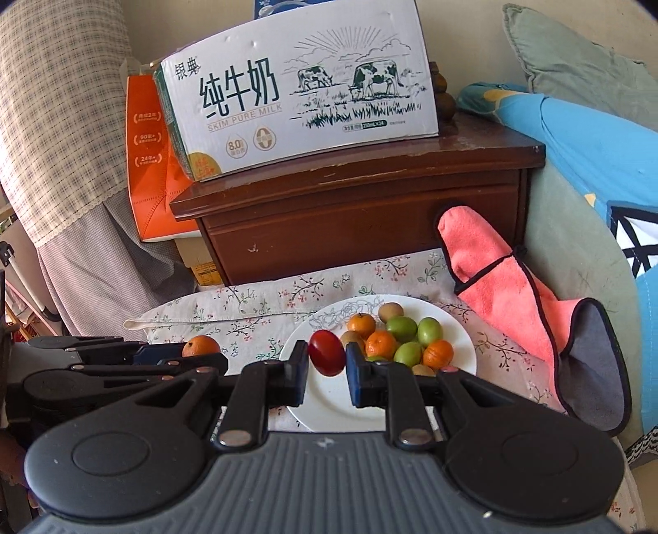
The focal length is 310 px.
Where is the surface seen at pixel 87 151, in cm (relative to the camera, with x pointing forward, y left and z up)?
(40.5, 44.1, 23.3)

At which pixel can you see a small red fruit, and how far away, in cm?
[327, 357], 13.3 cm

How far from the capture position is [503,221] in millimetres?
360

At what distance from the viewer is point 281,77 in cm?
32.1

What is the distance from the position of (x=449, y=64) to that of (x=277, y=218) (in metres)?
0.534

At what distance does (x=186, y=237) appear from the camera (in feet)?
1.695

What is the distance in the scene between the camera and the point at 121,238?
20.05 inches

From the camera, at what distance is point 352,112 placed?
341 mm

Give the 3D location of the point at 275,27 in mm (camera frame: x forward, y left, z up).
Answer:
(282, 61, 309)

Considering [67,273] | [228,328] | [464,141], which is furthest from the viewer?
[67,273]

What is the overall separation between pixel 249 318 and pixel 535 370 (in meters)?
0.367

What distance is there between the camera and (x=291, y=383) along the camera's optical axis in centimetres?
9.4

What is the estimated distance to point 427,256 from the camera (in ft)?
1.244

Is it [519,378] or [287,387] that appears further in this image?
[519,378]

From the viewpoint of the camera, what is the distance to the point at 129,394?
117 millimetres

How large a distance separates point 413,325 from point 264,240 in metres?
0.222

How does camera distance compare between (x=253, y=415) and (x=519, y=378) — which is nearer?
(x=253, y=415)

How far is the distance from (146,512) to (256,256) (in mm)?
400
